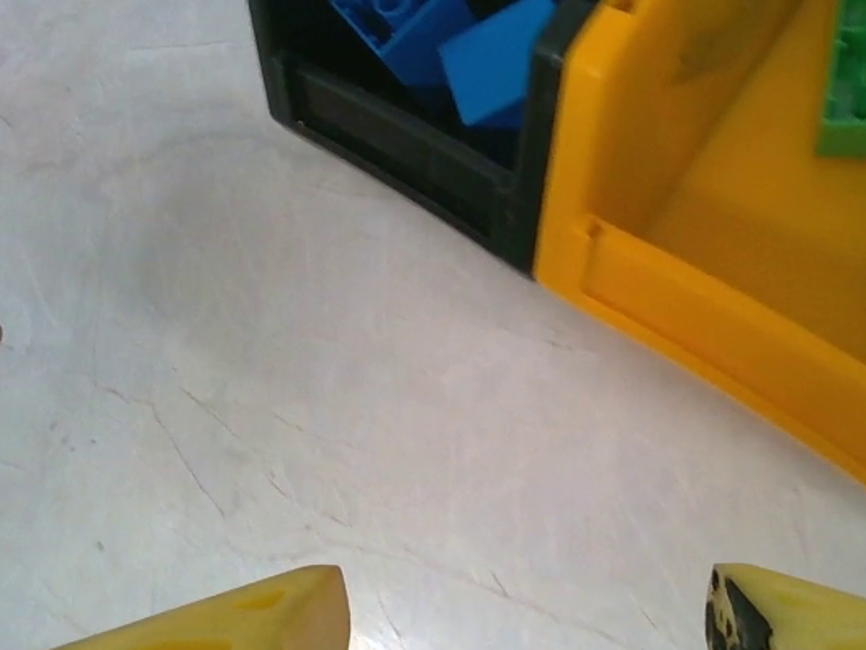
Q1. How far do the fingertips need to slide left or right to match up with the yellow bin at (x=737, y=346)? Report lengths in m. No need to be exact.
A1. right: 0.05

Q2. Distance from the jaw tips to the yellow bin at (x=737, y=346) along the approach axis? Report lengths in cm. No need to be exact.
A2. 7

